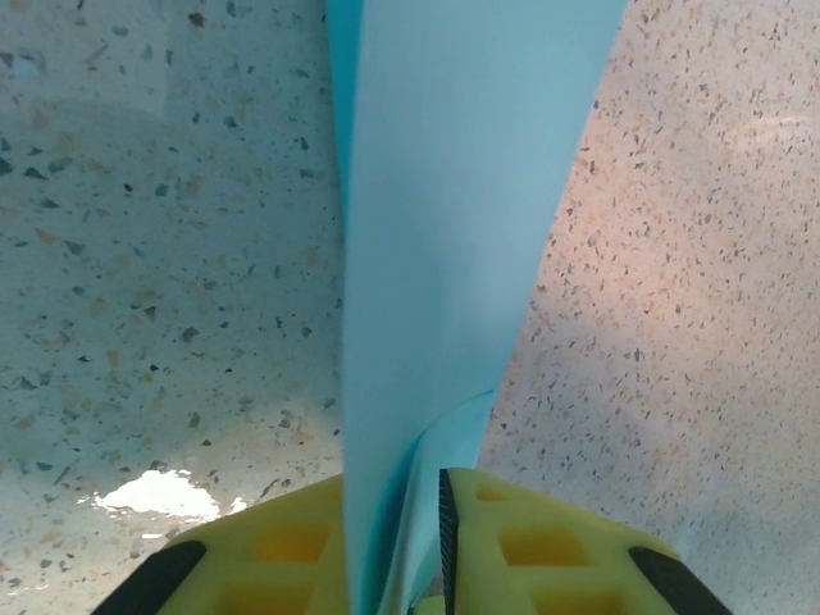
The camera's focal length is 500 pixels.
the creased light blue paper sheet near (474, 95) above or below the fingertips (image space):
above
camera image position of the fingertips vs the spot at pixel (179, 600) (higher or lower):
higher
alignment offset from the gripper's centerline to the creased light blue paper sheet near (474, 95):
right: 1.3 centimetres, up: 6.4 centimetres
